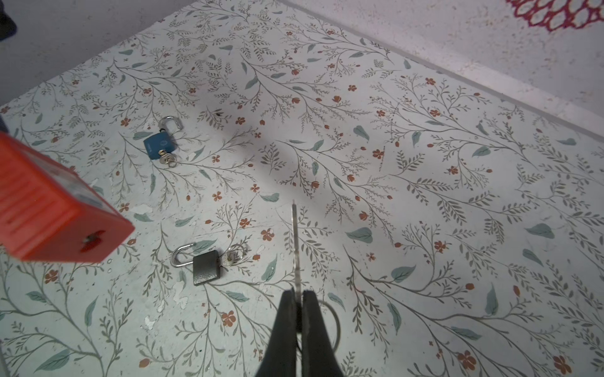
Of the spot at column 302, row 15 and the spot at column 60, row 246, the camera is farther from the spot at column 302, row 15.
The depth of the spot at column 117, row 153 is 34.6 centimetres.
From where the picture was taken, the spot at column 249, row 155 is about 33.4 centimetres away.
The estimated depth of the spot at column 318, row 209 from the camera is 29.1 centimetres.
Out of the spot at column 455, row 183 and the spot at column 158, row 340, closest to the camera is the spot at column 158, row 340.
